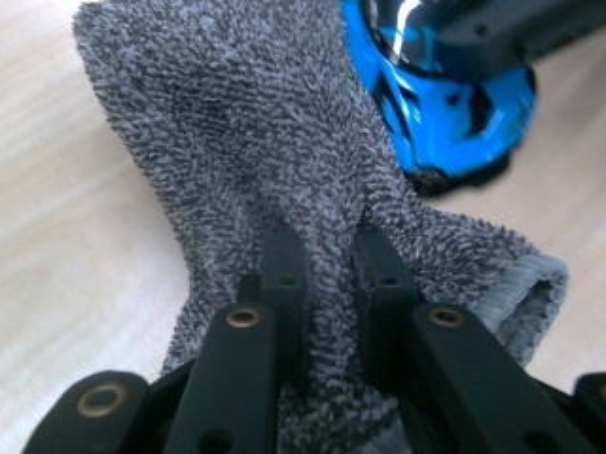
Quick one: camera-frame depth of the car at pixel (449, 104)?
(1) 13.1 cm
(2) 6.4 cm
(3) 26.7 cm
(1) 13.1 cm
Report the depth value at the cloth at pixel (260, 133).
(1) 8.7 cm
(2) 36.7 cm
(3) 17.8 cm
(1) 8.7 cm
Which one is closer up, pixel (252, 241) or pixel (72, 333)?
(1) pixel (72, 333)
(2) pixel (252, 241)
(2) pixel (252, 241)
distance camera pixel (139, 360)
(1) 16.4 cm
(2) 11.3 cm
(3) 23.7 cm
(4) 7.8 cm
(2) 11.3 cm
